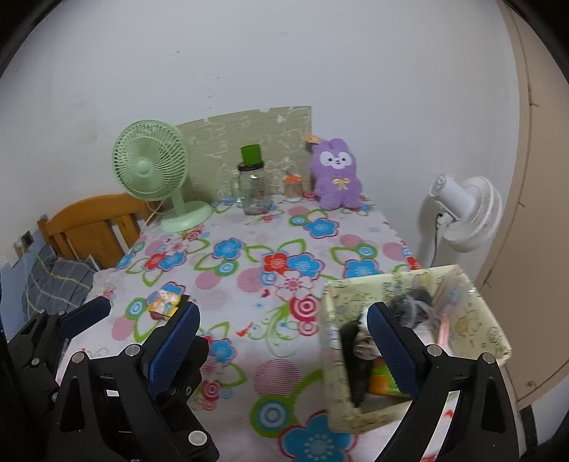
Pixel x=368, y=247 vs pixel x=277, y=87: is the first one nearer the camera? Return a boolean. True
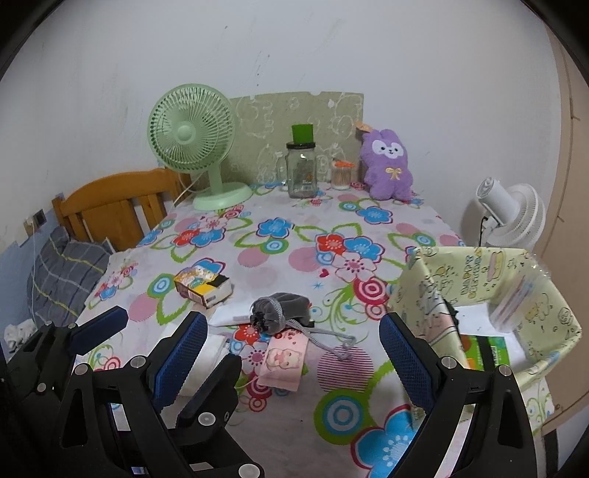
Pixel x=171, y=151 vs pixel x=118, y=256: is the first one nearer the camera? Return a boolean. True
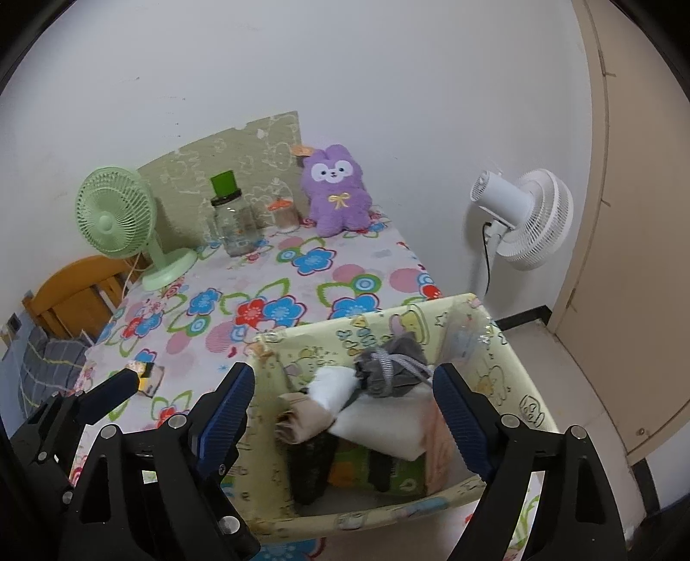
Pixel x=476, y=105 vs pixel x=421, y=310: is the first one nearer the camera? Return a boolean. False
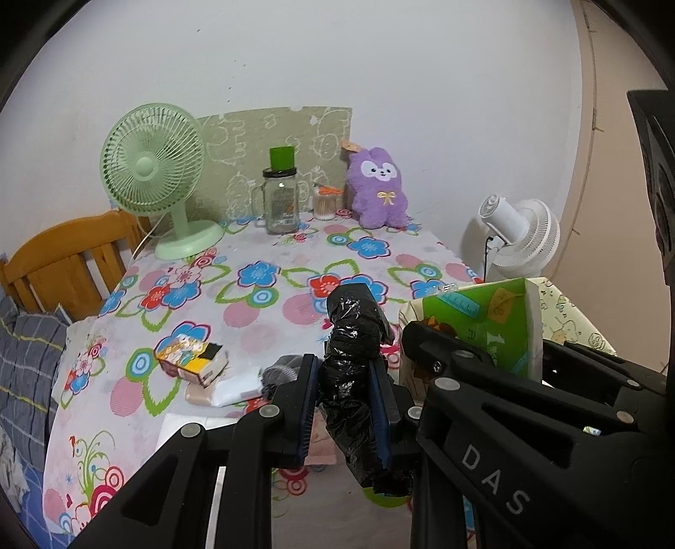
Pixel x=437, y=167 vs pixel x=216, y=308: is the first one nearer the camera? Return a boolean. False
